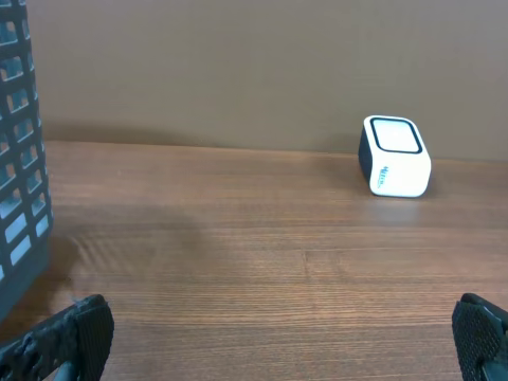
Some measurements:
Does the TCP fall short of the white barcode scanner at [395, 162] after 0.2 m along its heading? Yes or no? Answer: Yes
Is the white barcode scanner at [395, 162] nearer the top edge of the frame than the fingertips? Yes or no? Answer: Yes.
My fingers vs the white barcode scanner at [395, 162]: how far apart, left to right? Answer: My estimate is 158 mm right.
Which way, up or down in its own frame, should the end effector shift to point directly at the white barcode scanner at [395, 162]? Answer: The gripper should go down.
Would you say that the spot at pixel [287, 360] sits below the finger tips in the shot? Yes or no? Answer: Yes.
